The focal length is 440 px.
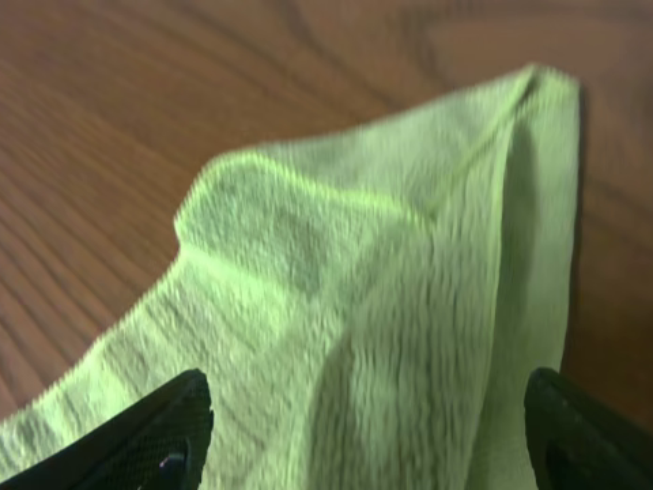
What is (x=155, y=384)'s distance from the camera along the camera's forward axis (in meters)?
0.18

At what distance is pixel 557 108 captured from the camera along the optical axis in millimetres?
159

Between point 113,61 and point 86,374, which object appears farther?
point 113,61

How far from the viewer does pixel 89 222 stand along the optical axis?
22.0 cm

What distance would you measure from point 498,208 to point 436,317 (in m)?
0.05

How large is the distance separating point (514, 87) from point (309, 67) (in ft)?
0.30

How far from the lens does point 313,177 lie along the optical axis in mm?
186

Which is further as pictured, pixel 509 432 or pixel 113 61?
pixel 113 61

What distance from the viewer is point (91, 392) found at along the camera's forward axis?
191mm

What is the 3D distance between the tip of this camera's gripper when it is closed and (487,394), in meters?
0.07

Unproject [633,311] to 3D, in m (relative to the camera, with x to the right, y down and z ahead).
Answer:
(0.098, 0.021, 0.133)

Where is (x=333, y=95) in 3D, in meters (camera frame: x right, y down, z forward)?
(0.004, -0.066, 0.194)

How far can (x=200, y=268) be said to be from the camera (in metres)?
0.19

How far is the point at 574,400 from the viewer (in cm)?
7.3

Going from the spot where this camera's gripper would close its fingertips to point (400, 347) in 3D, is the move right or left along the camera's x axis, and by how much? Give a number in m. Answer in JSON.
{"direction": "right", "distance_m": 0.019}

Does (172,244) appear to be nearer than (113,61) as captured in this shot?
Yes

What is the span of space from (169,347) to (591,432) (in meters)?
0.16

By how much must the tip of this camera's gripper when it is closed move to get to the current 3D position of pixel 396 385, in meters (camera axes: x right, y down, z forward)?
(0.017, 0.014, 0.057)

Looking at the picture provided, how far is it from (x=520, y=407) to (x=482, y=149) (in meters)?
0.09

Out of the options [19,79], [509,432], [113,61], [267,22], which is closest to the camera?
[509,432]

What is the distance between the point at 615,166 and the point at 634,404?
80 mm

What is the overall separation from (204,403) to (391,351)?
7.9 centimetres

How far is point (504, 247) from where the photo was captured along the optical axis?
0.15 m

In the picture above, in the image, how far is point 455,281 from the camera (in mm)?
155

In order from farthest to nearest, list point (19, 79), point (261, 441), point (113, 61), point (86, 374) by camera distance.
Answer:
point (19, 79) → point (113, 61) → point (86, 374) → point (261, 441)

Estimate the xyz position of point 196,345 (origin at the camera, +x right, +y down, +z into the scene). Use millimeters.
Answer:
(-52, 40, 182)

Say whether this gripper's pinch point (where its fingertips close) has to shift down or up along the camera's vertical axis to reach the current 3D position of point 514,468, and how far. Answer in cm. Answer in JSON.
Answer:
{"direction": "down", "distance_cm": 3.5}
